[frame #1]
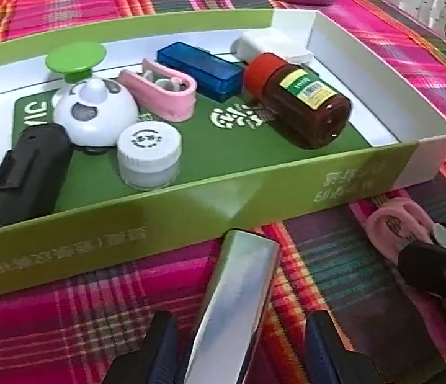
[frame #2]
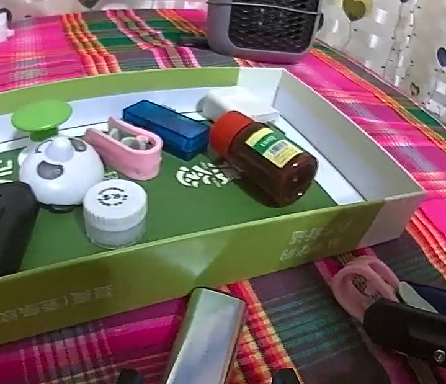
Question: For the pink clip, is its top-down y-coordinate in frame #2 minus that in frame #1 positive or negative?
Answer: positive

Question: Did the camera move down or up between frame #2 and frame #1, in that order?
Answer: down

